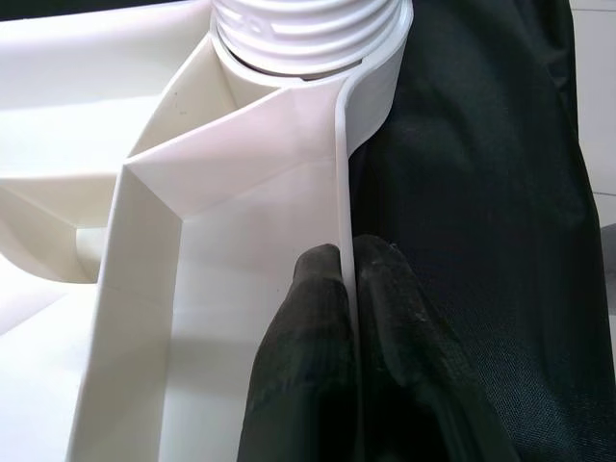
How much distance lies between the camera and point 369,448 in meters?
0.063

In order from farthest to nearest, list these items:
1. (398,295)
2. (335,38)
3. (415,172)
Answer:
(415,172), (335,38), (398,295)

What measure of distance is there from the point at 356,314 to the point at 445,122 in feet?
0.315

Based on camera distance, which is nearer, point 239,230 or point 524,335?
point 524,335

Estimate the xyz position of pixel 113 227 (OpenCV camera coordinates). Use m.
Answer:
(-0.058, -0.001, 0.115)

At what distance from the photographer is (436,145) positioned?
137 millimetres

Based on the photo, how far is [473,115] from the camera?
140 mm

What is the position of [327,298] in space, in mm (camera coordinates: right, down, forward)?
(3, 12, 67)

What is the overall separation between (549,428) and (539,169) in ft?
0.261

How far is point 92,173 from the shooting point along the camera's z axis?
12.8 cm

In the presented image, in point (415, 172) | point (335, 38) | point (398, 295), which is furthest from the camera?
point (415, 172)

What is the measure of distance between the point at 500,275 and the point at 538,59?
85 millimetres

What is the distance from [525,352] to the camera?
0.112 m

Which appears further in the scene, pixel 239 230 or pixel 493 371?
pixel 239 230

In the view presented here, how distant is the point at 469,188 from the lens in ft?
0.434

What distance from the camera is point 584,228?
0.121 metres

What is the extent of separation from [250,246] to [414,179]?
2.43 inches

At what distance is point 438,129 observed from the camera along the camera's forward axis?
14.0cm

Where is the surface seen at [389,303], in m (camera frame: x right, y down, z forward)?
(0.013, 0.012, 0.065)

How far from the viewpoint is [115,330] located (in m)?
0.110

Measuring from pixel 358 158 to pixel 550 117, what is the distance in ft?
0.225
